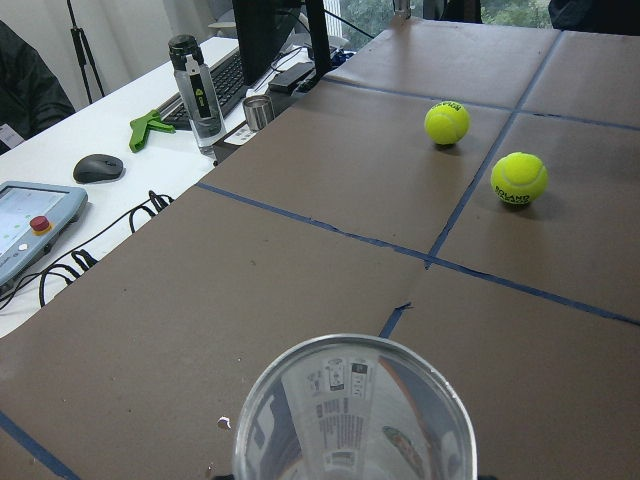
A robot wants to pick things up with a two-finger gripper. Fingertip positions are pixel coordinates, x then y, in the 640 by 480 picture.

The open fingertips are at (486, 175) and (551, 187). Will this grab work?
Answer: Yes

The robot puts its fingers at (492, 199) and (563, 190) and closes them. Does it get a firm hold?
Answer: No

